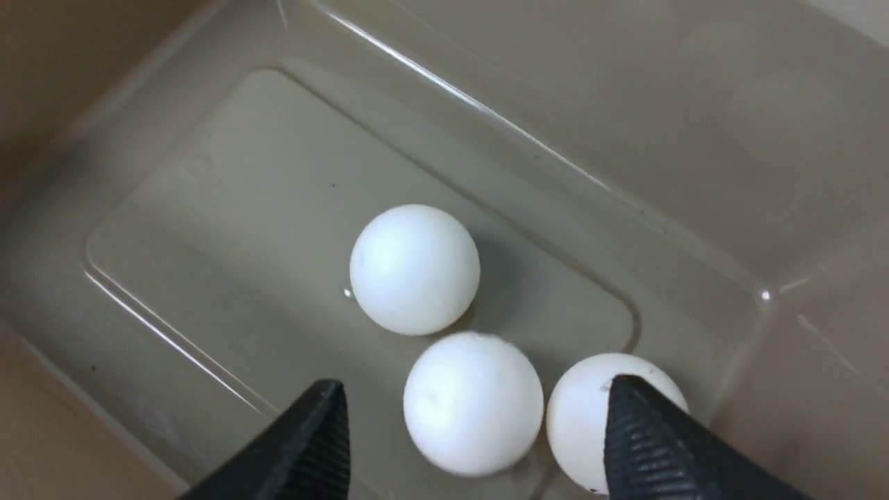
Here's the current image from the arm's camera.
- the ball seen at (474, 391) distance to camera: 16.4 centimetres
- the ball seen at (474, 391) width, estimated: 3.8 centimetres
